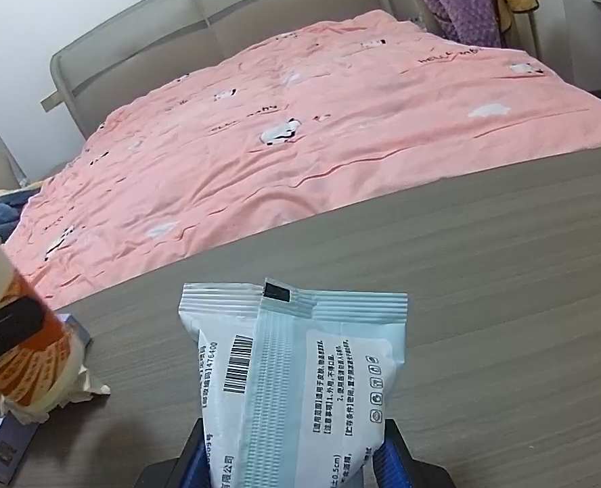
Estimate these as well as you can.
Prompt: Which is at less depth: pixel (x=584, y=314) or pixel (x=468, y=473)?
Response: pixel (x=468, y=473)

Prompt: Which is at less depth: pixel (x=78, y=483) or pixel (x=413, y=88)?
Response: pixel (x=78, y=483)

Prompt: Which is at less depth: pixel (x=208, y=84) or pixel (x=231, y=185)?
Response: pixel (x=231, y=185)

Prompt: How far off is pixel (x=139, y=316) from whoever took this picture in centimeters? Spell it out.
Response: thirty-two centimetres

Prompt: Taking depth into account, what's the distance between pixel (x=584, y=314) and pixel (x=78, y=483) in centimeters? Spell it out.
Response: thirty-two centimetres

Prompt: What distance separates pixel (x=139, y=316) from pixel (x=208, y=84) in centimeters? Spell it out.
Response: one hundred seventy-two centimetres

